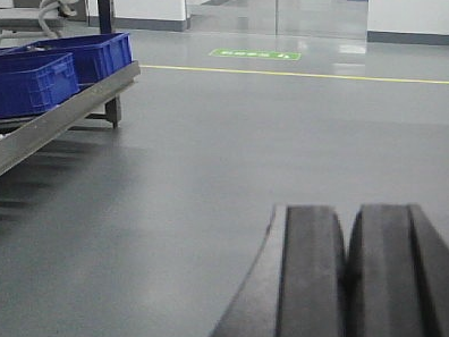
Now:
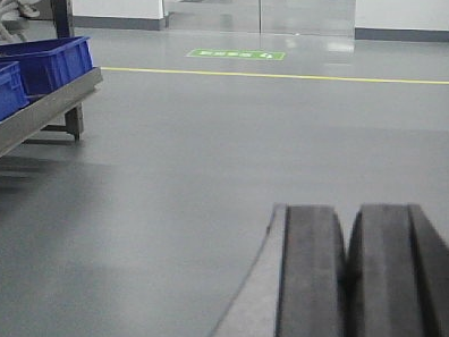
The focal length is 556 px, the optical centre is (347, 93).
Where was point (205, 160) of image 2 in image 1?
[232, 146]
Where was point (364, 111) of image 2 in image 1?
[376, 107]
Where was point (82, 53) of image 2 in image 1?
[123, 48]
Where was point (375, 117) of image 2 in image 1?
[387, 112]
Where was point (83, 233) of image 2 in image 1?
[128, 204]
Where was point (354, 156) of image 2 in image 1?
[367, 145]
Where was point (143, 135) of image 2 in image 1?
[174, 124]
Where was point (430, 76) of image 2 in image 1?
[439, 77]
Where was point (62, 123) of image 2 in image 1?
[103, 112]
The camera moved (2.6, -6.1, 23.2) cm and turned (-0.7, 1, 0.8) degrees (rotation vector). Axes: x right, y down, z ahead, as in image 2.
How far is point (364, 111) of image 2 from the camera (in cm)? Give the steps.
In image 1: (376, 107)
Lens distortion: small
With the camera's turn undone = (376, 107) rotated by (0.7, -1, -0.8) degrees = (366, 100)
Parallax in y = 100 − 111 = -11 px
Pixels from centre = 100 − 93 = 7 px
Depth = (focal length × move down − pixels from centre × move ahead) ÷ parallax = (556 × (-6.1) − 7 × 23.2) ÷ (-11) = (-3391.6 − 162.4) ÷ (-11) = -3554 ÷ (-11) = 323.1 cm
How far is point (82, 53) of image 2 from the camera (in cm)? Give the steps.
In image 1: (123, 48)
Lens distortion: small
With the camera's turn undone = (123, 48) rotated by (0.7, -1, -0.8) degrees = (111, 44)
Parallax in x = 111 − 82 = 29 px
Pixels from centre = 111 − 347 = -236 px
Depth = (focal length × move right − pixels from centre × move ahead) ÷ parallax = (556 × 2.6 − (-236) × 23.2) ÷ 29 = (1445.6 − (-5475.2)) ÷ 29 = 6920.8 ÷ 29 = 238.6 cm
